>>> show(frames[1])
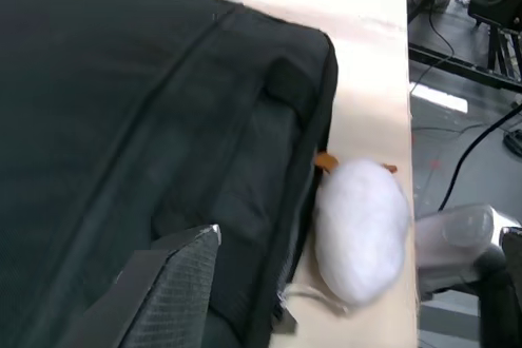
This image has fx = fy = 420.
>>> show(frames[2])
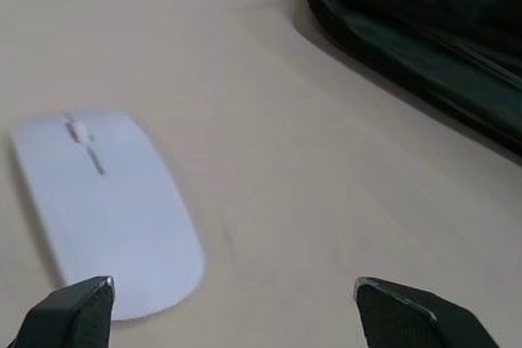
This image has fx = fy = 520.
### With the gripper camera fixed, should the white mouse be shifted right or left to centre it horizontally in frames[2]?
right

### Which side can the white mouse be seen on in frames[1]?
right

